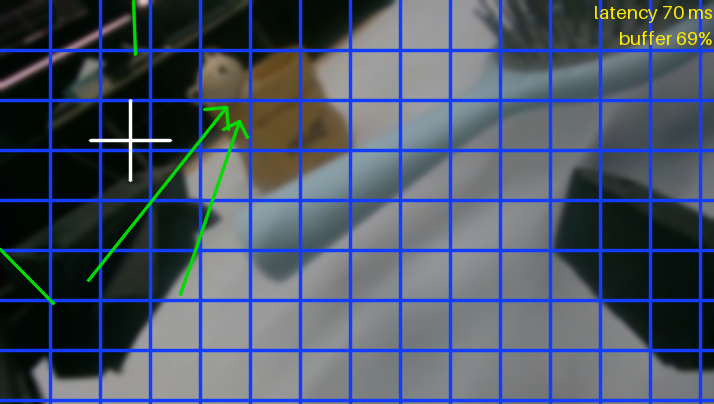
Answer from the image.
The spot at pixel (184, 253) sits 87 millimeters from the camera.
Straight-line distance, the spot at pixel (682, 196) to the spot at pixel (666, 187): 11 millimeters.
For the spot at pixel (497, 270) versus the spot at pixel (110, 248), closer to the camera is the spot at pixel (110, 248).
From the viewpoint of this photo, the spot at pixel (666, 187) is 218 millimeters away.
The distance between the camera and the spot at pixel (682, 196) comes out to 209 millimeters.
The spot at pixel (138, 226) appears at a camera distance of 73 millimeters.
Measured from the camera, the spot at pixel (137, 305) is 67 millimeters away.
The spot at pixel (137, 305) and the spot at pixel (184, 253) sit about 21 millimeters from each other.
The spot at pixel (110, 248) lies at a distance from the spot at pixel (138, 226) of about 9 millimeters.
